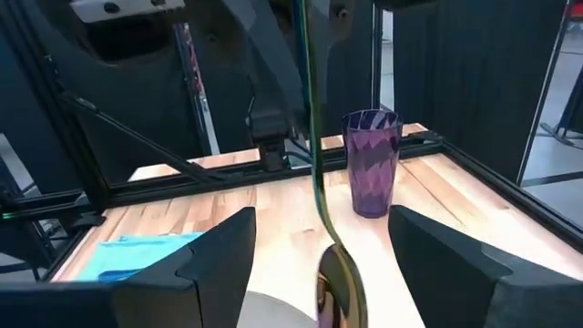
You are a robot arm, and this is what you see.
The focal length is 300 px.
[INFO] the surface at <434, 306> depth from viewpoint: 0.078 meters
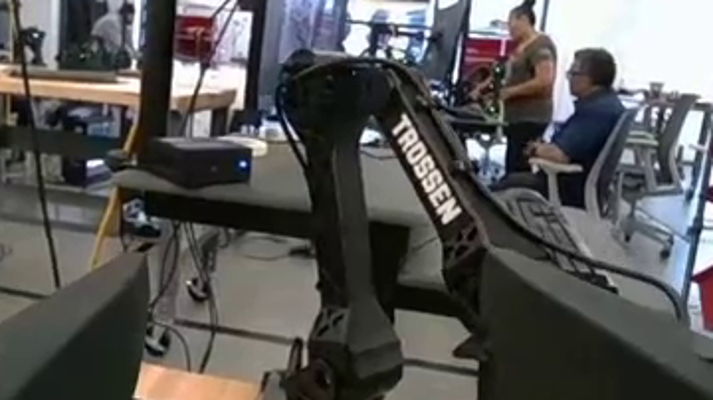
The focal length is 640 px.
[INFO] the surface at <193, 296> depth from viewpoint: 3.001 meters
